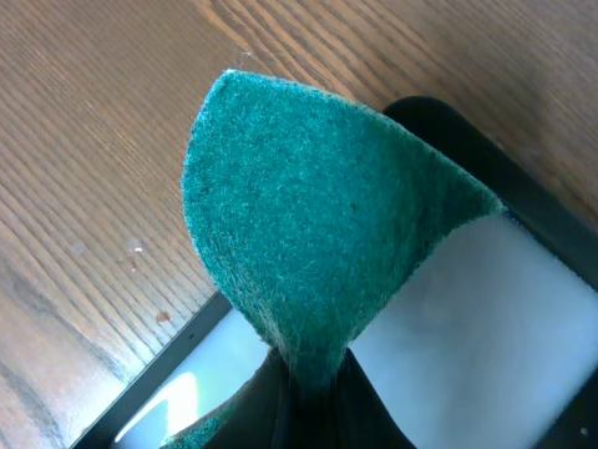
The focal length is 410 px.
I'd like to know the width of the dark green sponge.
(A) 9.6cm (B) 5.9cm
(B)
